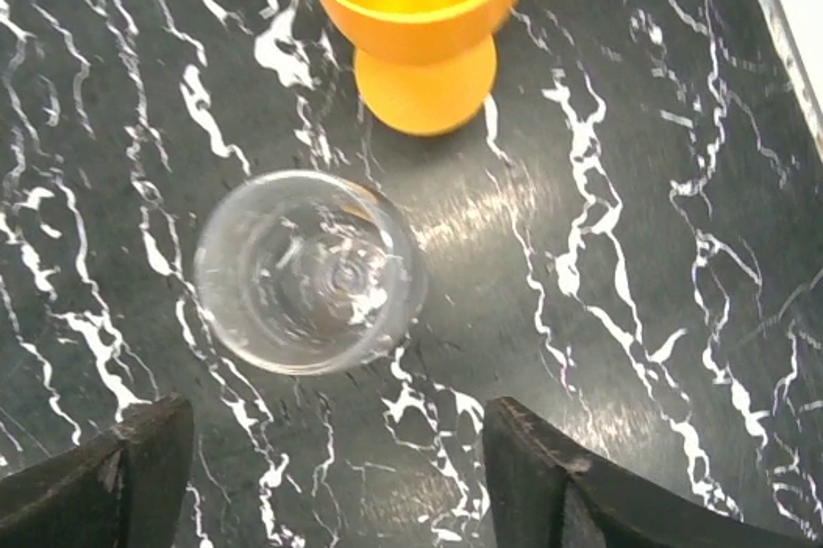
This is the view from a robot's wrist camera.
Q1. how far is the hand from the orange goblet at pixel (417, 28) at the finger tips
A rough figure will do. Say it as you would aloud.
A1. twelve centimetres

